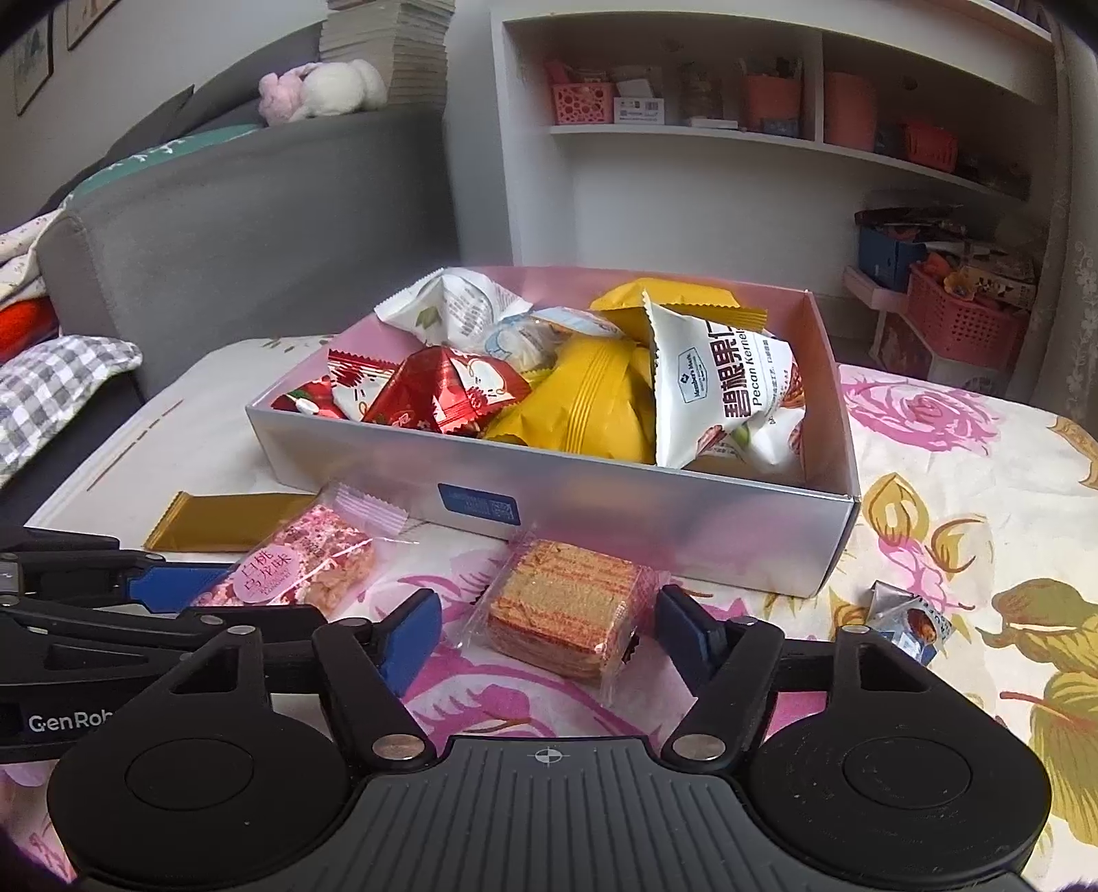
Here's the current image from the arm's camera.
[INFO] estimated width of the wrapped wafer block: 4.1 cm
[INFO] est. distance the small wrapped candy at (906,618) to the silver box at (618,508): 10.2 cm
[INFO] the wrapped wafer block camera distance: 14.1 cm
